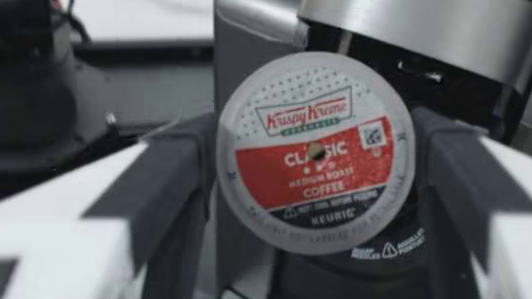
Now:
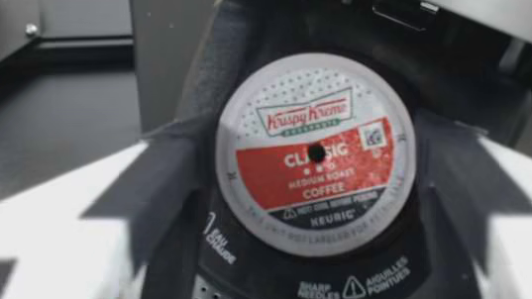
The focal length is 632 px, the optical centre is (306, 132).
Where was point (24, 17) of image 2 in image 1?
[105, 111]
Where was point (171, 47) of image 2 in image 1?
hidden
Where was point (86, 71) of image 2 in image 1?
hidden
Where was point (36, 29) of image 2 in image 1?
[114, 120]
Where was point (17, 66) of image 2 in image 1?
[98, 151]
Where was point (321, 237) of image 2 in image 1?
moved
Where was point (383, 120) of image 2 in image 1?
moved
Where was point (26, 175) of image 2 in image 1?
hidden
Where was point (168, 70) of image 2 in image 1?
hidden
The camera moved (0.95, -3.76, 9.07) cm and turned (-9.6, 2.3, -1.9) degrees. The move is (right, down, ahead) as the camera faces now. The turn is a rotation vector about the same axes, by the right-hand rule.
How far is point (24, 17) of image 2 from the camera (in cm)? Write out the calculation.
Same point in image 1: (105, 111)
Lens distortion: small
With the camera's turn undone = (105, 111) rotated by (9.6, -2.3, 1.9) degrees = (75, -5)
Shift in x = 75 - 24 = 51 px
Pixels from centre = 75 - 306 = -231 px
Depth = (focal length * move right - pixels from centre * move ahead) / shift = (632 * 0.95 - (-231) * 9.07) / 51 = (600.4 - (-2095.17)) / 51 = 2695.57 / 51 = 52.9 cm
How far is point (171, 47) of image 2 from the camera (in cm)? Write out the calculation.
Same point in image 1: hidden, so can't triangulate
Depth: about 27.6 cm
